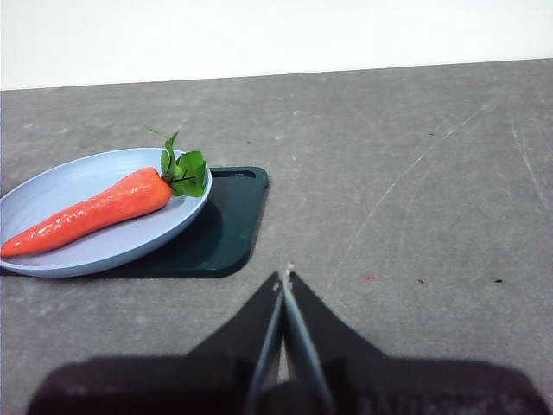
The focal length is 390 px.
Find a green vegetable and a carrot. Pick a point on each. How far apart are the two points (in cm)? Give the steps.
Green vegetable: pixel (183, 172), depth ≈ 36.9 cm
Carrot: pixel (143, 192), depth ≈ 34.7 cm
Difference in the image plane ≈ 3.6 cm
Depth difference = 36.9 − 34.7 = 2.2 cm
Straight-line distance = √(difference in the image plane² + depth difference²) = √(3.6² + 2.2²) = 4.2 cm
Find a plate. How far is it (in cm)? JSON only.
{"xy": [75, 181], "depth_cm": 41.3}
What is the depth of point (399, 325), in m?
0.254
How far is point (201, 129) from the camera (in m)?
0.555
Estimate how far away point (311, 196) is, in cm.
38.7
